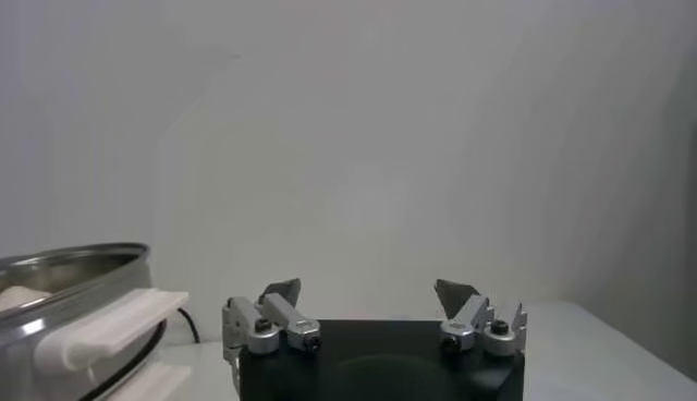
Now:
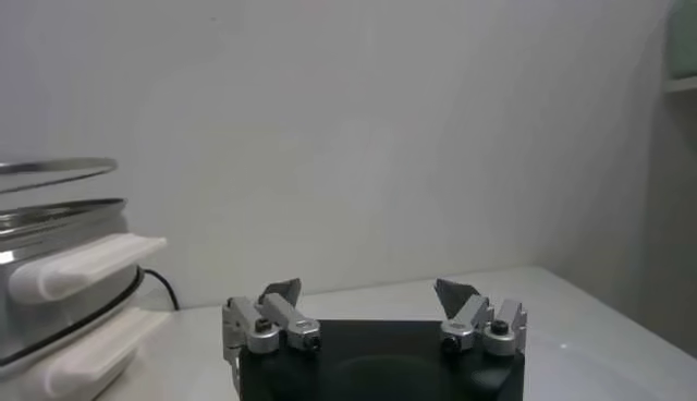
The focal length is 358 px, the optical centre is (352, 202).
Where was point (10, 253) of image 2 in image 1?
[39, 322]
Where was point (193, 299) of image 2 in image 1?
[212, 330]
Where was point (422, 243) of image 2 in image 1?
[444, 277]
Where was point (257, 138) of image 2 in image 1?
[278, 173]
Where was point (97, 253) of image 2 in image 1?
[120, 316]
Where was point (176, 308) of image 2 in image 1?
[197, 341]
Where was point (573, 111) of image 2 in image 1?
[601, 141]
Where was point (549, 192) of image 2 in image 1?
[577, 224]
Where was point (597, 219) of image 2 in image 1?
[630, 252]
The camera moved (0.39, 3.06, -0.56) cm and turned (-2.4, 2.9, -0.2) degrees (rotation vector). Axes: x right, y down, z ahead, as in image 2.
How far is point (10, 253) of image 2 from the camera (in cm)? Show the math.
Same point in image 1: (39, 322)
Lens distortion: small
With the camera's turn undone = (39, 322) rotated by (2.4, -2.9, 0.2) degrees = (10, 310)
Disparity in y = 310 − 253 = 57 px
Pixels from centre = 310 − 202 = 108 px
Depth = (focal length × move down − pixels from centre × move ahead) / disparity = (358 × 3.06 − 108 × (-0.56)) / 57 = (1095.48 − (-60.48)) / 57 = 1155.96 / 57 = 20.3 cm
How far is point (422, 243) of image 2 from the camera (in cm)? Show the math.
Same point in image 1: (444, 277)
Lens distortion: small
With the camera's turn undone = (444, 277) rotated by (2.4, -2.9, 0.2) degrees = (424, 261)
Disparity in y = 261 − 243 = 18 px
Pixels from centre = 261 − 202 = 59 px
Depth = (focal length × move down − pixels from centre × move ahead) / disparity = (358 × 3.06 − 59 × (-0.56)) / 18 = (1095.48 − (-33.04)) / 18 = 1128.52 / 18 = 62.7 cm
